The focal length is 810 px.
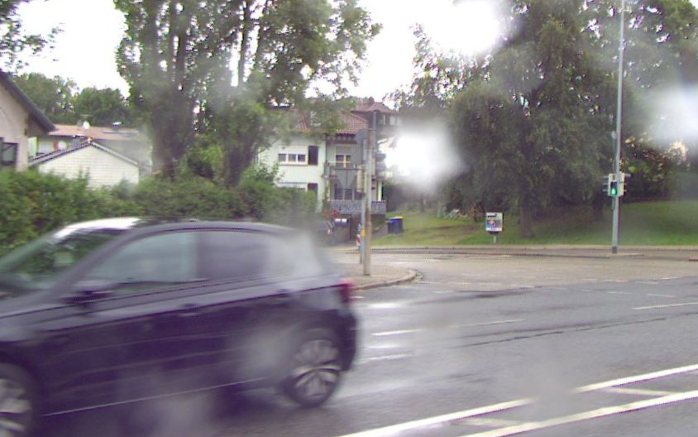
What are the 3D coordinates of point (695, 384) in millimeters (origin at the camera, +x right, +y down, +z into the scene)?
(2979, 1375, 7322)

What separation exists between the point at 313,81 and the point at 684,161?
34.8 m

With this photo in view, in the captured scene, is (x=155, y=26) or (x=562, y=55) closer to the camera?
(x=155, y=26)

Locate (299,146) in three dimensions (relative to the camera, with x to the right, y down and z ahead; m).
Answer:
(-3.84, -5.26, 61.90)

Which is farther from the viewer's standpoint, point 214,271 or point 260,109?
point 260,109

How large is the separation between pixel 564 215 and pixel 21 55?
4665 cm

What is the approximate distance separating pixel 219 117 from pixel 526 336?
8870 mm

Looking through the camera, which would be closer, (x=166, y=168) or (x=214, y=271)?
(x=214, y=271)

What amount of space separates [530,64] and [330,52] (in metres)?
27.1

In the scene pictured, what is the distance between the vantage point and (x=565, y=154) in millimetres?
45515

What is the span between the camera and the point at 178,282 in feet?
18.1

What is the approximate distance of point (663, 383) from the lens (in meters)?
7.32

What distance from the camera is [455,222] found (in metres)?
56.8

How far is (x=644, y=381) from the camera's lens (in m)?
7.50

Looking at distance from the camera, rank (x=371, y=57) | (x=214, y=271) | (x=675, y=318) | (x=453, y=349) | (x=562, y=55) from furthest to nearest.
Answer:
1. (x=562, y=55)
2. (x=371, y=57)
3. (x=675, y=318)
4. (x=453, y=349)
5. (x=214, y=271)

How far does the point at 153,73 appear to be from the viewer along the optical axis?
15.9 m

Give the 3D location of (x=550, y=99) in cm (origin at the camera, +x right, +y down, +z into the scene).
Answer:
(1079, -620, 4507)

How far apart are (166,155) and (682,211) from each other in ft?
150

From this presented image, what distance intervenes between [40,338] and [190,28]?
12.5 m

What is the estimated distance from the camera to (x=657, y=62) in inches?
1976

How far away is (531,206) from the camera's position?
2300 inches

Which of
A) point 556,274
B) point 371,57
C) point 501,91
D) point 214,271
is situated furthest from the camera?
point 501,91

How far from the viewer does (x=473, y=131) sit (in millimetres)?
45281
